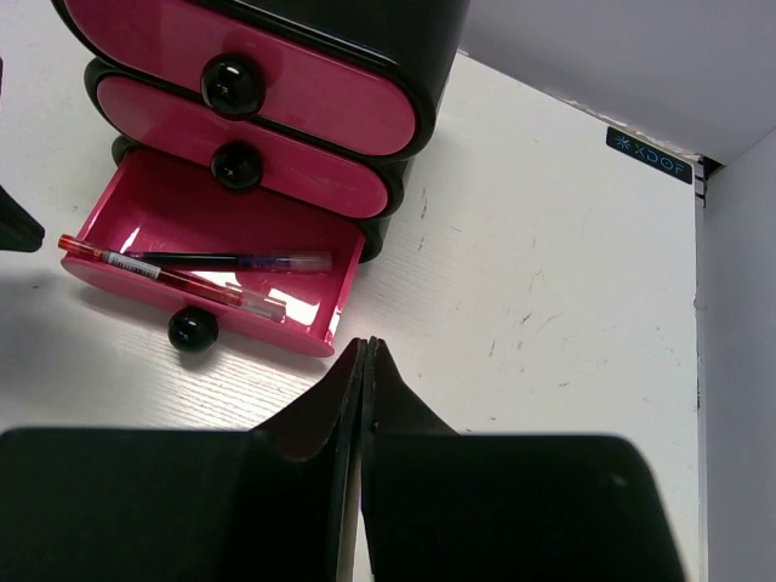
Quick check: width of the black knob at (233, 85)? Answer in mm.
I'd say 28 mm.
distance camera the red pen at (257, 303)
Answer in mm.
The depth is 324 mm.
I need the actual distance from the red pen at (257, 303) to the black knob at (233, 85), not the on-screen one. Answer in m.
It's about 0.147 m.
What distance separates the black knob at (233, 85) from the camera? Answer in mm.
It's roughly 221 mm from the lens.
